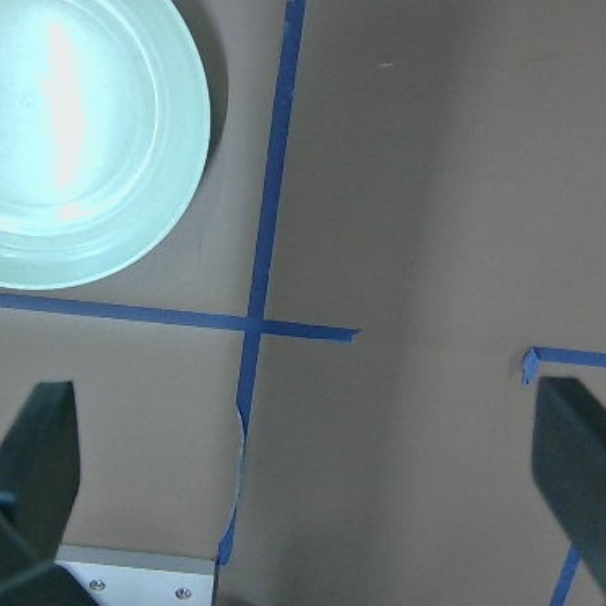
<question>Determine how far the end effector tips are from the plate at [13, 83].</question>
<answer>29.0 centimetres.</answer>
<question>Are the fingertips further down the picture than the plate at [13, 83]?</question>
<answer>Yes.</answer>
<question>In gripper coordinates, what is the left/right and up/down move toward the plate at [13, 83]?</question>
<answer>13.9 centimetres left and 5.5 centimetres up.</answer>
